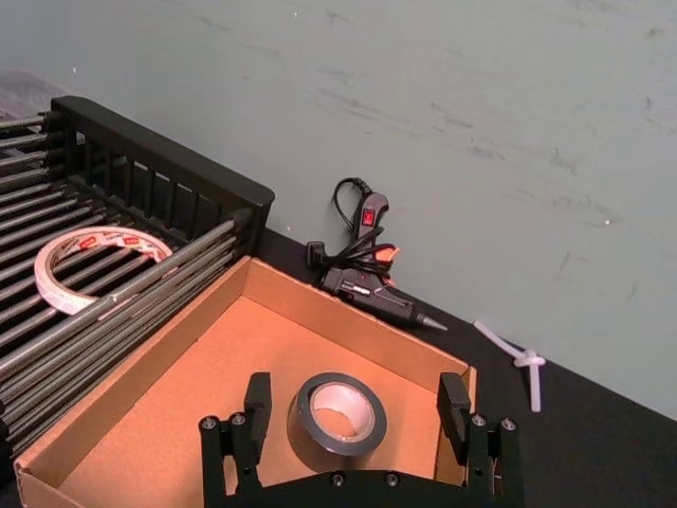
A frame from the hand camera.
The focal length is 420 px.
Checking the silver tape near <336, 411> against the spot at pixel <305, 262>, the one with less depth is the silver tape near <336, 411>.
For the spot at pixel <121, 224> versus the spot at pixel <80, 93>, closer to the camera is the spot at pixel <121, 224>.
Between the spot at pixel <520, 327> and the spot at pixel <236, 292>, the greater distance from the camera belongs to the spot at pixel <520, 327>.
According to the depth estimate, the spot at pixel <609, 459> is 13in from the camera.
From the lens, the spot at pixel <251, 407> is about 6in away.
